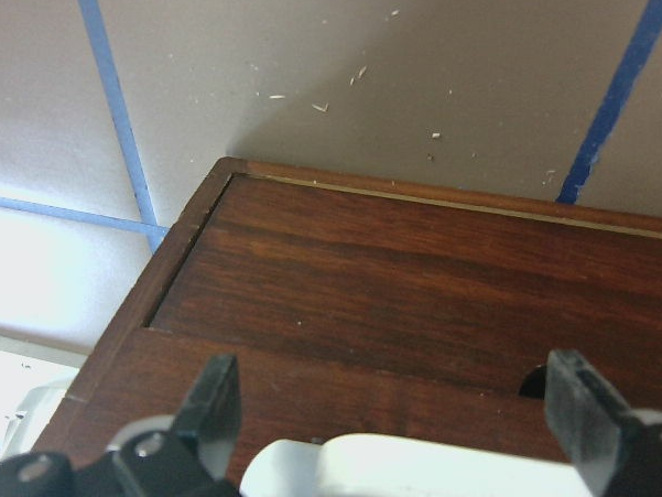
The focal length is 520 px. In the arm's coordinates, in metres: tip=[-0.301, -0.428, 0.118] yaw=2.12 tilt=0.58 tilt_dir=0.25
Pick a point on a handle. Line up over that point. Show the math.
Handle: at (412, 463)
Going straight down, the gripper lands at: (431, 136)
Offset right in the image ~ 0.009 m (measured in the arm's xy plane; from this camera angle, the point appears left of the landing spot)
Offset up in the image ~ -0.008 m
Image right, in the arm's axes = (cos(yaw), sin(yaw)) = (cos(2.12), sin(2.12)) = (-0.522, 0.853)
Image up, in the arm's axes = (-sin(yaw), cos(yaw)) = (-0.853, -0.522)
Move = offset right * image right + offset up * image up = 0.009 * (-0.522, 0.853) + (-0.008) * (-0.853, -0.522) = (0.002, 0.012) m
Goal = tip + move = (-0.301, -0.428) + (0.002, 0.012) = (-0.299, -0.416) m
Distance to move = sqrt(0.002**2 + 0.012**2) = 0.012 m
Already lined up (within 0.02 m)? 0.012 < 0.02, so yes
